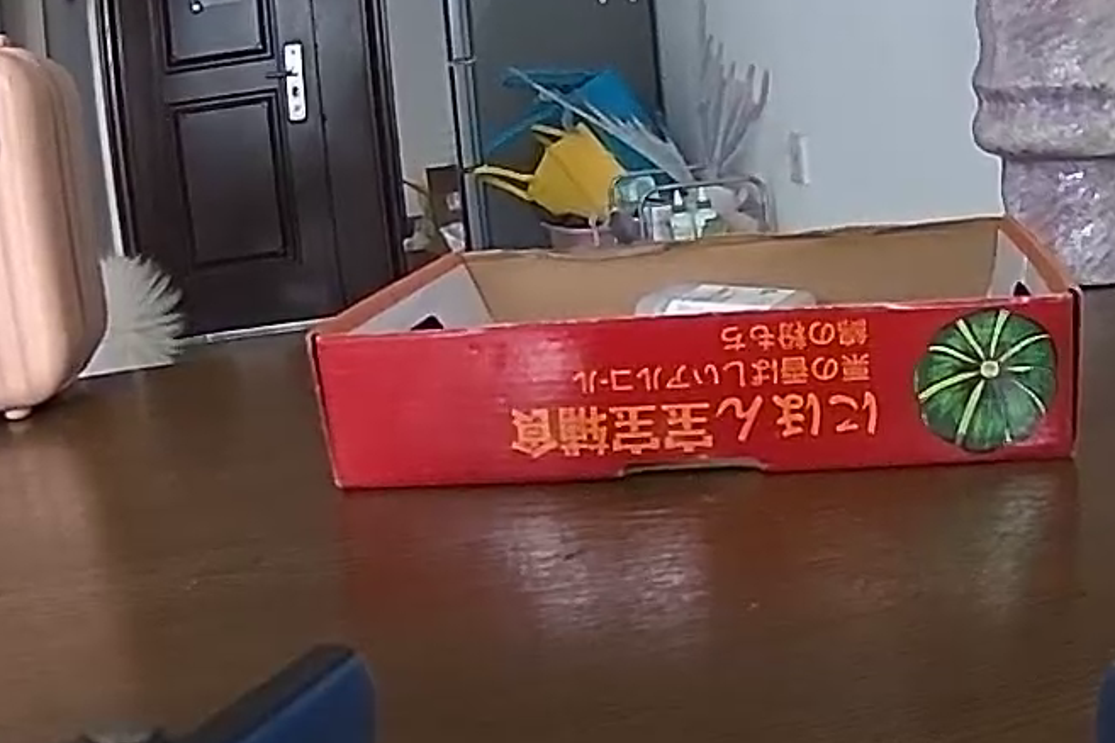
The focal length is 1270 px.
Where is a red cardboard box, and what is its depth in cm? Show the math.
Position in the image: (939, 341)
Edges: (315, 373), (1076, 334)
Span in pixels = sqrt((1076 - 315)^2 + (373 - 334)^2) = 762 px
Real span ≈ 32.1 cm
Distance from the camera = focal length * real span / span in pixels = 1270 * 32.1 / 762 = 53.5 cm
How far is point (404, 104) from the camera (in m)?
4.857
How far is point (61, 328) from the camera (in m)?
0.715
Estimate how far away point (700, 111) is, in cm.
298.4
